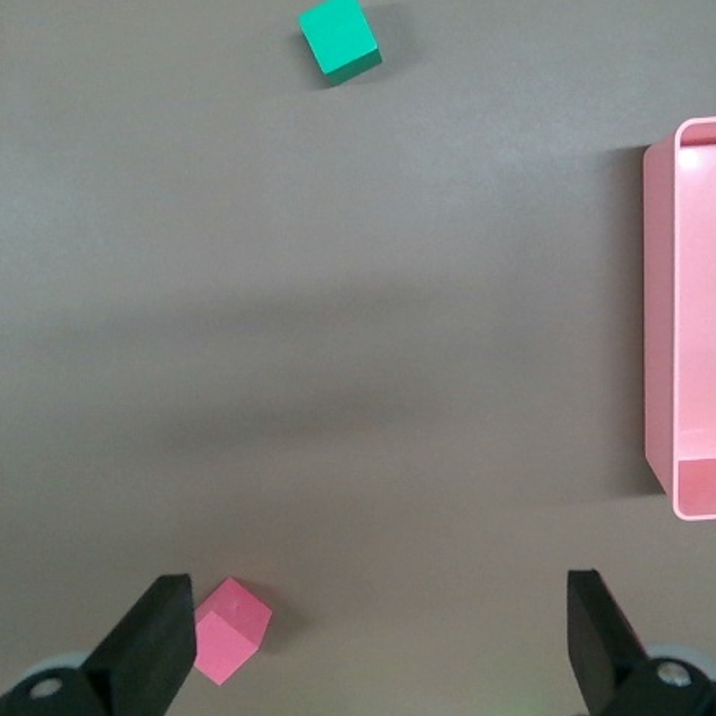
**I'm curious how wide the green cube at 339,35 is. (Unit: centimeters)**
5.1 centimeters

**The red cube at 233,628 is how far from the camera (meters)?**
0.601 meters

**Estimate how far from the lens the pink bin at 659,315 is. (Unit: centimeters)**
54.7 centimeters

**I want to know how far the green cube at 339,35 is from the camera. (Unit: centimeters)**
50.4 centimeters

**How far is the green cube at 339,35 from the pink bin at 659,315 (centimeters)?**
35.2 centimeters

